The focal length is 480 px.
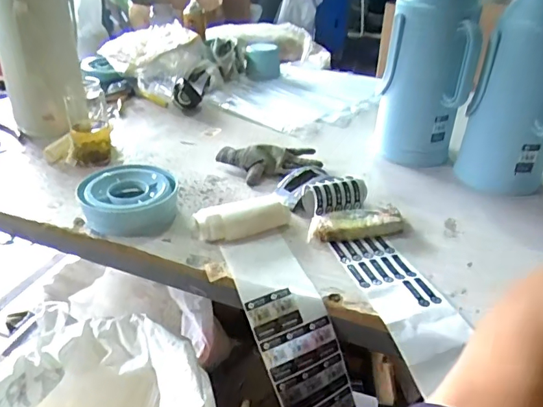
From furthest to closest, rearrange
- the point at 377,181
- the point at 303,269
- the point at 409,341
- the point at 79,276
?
the point at 79,276
the point at 377,181
the point at 303,269
the point at 409,341

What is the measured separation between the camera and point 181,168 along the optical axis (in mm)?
916

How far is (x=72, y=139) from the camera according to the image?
2.947 feet

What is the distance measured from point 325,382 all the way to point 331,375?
0.040 feet

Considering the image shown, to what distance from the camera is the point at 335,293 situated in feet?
2.110

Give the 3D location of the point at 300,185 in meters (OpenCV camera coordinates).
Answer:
(0.050, -0.032, 0.820)

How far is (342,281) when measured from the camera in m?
0.660

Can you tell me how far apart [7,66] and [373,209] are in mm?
750

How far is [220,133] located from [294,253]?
1.491ft

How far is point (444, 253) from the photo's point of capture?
72.8 centimetres

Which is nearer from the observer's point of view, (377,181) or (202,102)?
(377,181)

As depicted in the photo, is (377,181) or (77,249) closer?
(77,249)

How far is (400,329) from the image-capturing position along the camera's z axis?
599mm

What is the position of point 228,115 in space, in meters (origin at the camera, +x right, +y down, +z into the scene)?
(-0.106, -0.215, 1.161)

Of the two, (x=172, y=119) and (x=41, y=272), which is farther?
(x=41, y=272)

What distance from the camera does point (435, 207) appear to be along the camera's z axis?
0.831m

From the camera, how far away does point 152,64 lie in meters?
1.242

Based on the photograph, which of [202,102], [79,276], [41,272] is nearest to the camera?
[79,276]

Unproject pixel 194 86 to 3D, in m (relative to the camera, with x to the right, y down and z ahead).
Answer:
(-0.194, -0.297, 1.210)

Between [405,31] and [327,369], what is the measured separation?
2.058ft

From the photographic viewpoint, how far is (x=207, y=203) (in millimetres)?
827

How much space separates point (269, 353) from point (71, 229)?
0.365 meters

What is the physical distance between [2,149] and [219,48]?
628mm
